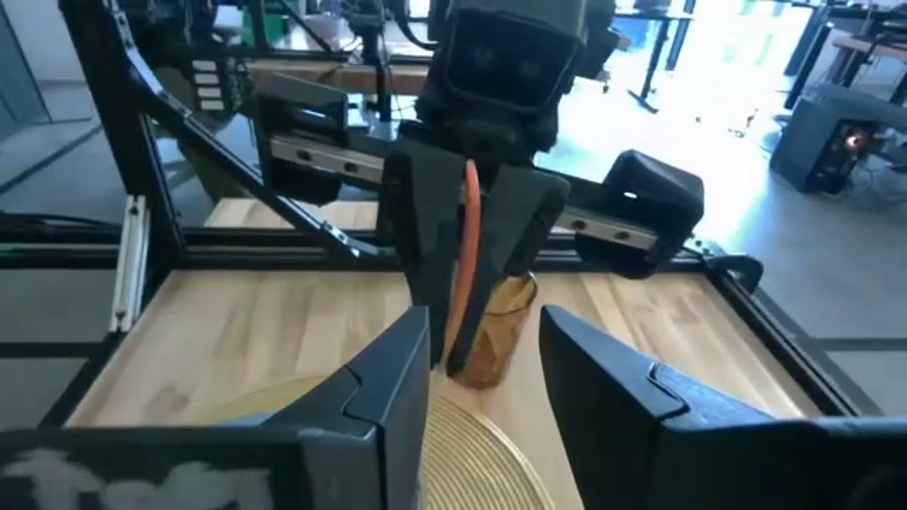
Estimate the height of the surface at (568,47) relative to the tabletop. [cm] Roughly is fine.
35
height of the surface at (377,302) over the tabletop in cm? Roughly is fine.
0
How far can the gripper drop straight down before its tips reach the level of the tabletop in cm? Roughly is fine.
30
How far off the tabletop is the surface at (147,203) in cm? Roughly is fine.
9
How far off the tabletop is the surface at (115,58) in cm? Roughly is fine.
25
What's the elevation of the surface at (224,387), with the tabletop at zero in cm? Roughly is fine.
0
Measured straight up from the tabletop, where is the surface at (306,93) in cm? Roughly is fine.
32
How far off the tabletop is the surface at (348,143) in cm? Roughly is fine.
30
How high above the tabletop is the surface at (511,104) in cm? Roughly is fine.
32
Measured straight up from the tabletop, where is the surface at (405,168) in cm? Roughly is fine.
30
